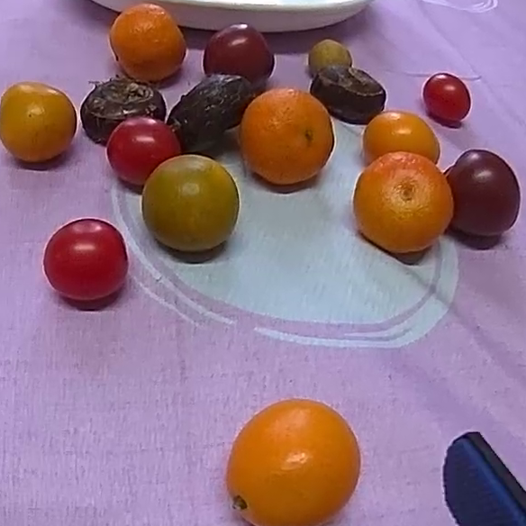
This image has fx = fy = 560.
Q1. Which way would a fan aimed from the red tomato at pixel [86, 259] at the orange at pixel [292, 475] push the air, left or right as seen by the camera?
A1. right

Q2. To help someone find the red tomato at pixel [86, 259], should I tell them to look left of the orange at pixel [292, 475] in the image?
A2. yes

Q3. Discarding the one that sits higher in the picture, which of the orange at pixel [292, 475] or the red tomato at pixel [86, 259] is kept?
A3. the orange

Q4. If this photo were flipped upside down, would the red tomato at pixel [86, 259] appear below the orange at pixel [292, 475]?
A4. yes

